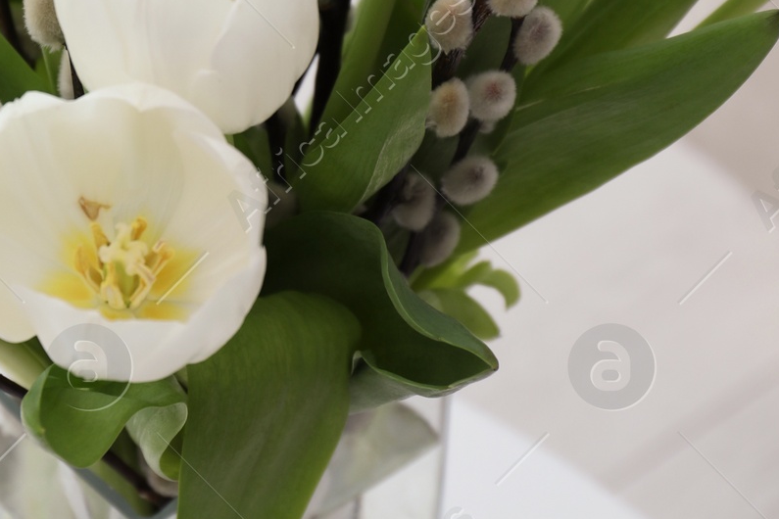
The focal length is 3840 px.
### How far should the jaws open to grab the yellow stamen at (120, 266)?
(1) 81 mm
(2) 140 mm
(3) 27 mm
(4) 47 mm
3

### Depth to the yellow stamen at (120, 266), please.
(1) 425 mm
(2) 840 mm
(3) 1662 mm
2

